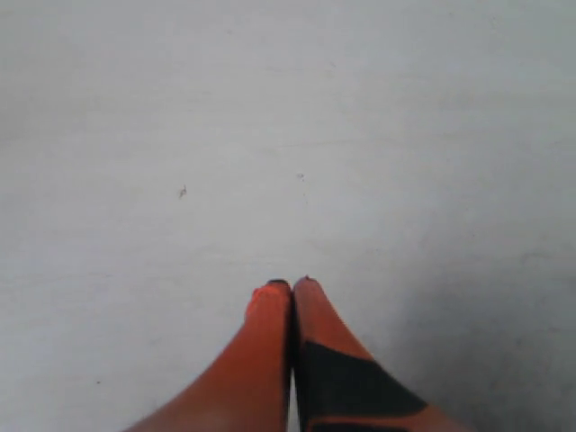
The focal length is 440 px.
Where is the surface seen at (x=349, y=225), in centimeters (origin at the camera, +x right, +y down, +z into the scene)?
(3.6, 1.6, 24.9)

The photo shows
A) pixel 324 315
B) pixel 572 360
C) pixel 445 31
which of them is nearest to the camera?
pixel 324 315

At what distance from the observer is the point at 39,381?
189mm

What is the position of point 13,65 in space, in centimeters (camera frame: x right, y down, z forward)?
(-15.0, -7.2, 24.6)

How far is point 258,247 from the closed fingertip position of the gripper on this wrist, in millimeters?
114

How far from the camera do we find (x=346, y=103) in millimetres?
283

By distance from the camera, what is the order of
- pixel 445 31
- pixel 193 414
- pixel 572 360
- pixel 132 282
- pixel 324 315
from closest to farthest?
1. pixel 193 414
2. pixel 324 315
3. pixel 132 282
4. pixel 572 360
5. pixel 445 31

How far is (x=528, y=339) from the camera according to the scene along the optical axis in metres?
0.24

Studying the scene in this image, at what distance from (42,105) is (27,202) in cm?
5.6

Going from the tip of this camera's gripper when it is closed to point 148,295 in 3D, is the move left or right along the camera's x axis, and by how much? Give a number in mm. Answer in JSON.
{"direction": "left", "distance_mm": 68}

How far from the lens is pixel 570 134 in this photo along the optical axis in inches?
12.26

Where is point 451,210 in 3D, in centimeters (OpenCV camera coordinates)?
(9.9, 0.8, 26.7)

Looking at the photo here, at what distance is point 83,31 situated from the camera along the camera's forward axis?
0.26 meters

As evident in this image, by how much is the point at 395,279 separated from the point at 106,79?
0.20m

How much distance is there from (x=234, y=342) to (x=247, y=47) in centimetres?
23.6

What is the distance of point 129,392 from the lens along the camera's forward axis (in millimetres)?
194

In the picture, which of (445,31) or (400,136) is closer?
(400,136)

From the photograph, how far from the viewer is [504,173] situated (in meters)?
0.29

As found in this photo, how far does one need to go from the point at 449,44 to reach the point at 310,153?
0.15m

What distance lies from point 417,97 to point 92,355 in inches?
9.51

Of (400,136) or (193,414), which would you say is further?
(400,136)

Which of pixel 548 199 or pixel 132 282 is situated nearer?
pixel 132 282

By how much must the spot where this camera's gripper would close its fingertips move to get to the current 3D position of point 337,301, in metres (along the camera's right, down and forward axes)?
(0.025, 0.023, 0.110)

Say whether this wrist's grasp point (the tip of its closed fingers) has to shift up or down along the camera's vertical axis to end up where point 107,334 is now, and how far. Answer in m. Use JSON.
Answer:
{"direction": "down", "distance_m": 0.031}

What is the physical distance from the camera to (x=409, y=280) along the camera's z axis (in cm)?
24.3

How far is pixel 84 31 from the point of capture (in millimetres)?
265

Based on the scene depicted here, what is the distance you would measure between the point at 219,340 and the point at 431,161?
0.17 meters
